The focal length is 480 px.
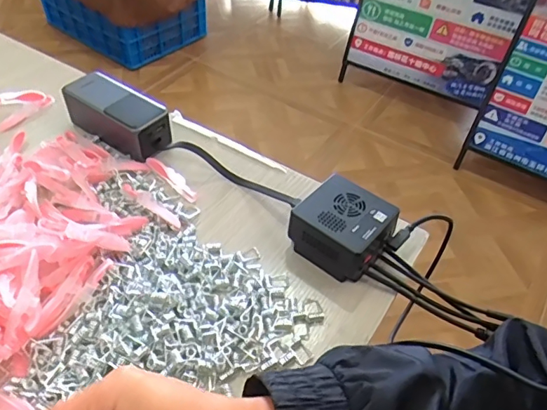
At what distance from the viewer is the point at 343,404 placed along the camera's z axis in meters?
0.293

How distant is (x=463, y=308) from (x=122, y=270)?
0.310m

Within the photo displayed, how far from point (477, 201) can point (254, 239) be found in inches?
52.17

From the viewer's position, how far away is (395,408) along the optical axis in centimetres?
28.3

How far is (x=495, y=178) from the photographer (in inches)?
65.69

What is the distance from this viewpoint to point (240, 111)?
1.788m

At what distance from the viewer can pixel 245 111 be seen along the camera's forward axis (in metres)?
1.786

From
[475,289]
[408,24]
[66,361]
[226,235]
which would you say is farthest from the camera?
[408,24]

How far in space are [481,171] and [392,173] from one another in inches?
12.80

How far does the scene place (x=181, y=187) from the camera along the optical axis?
513 millimetres

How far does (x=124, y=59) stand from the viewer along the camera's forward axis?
6.336 feet

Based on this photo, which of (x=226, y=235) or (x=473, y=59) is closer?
(x=226, y=235)

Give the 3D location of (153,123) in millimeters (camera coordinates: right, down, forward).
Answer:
(-133, -90, 531)

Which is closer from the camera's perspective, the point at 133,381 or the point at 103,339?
the point at 133,381

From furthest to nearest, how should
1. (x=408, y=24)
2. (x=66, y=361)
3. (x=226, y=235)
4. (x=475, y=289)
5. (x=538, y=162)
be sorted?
(x=408, y=24), (x=538, y=162), (x=475, y=289), (x=226, y=235), (x=66, y=361)

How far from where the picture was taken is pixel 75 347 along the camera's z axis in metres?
0.374

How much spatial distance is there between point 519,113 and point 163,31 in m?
1.338

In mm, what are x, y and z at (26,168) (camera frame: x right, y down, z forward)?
(-264, -39, 511)

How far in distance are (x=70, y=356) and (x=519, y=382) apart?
320 millimetres

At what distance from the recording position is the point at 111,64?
1.931m

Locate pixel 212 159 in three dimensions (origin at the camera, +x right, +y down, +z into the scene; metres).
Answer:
(-0.067, -0.051, 0.527)

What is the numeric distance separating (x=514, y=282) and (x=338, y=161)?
0.668 meters

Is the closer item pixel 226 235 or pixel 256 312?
pixel 256 312
